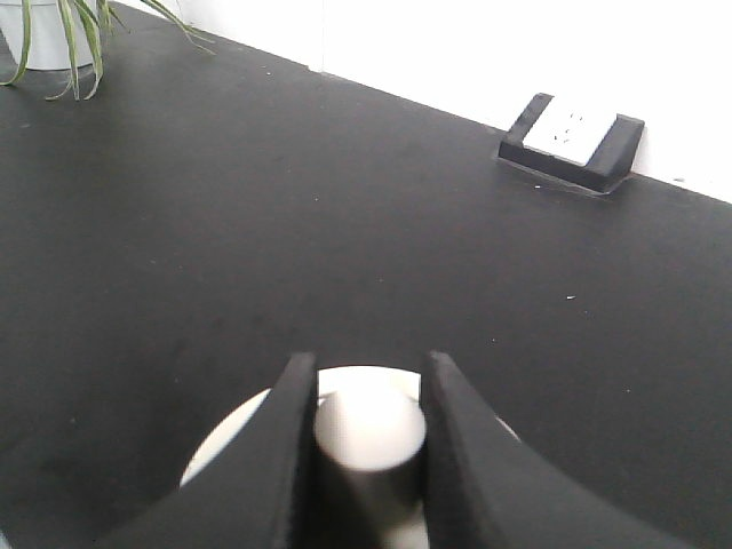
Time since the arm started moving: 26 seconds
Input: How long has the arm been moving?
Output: 26 seconds
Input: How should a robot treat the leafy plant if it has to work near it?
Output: It should move slowly around the thin, drooping leaves and hold the pot rather than the leaves if it must be moved.
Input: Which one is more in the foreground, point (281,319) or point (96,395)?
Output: point (96,395)
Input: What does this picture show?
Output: A dark gripper is at a pale rounded object on a speckled black surface, with a power outlet box and part of a potted plant near a white wall behind.
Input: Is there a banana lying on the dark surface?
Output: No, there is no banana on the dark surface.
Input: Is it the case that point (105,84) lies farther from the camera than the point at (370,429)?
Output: Yes.
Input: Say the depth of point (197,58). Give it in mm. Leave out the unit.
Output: 1055
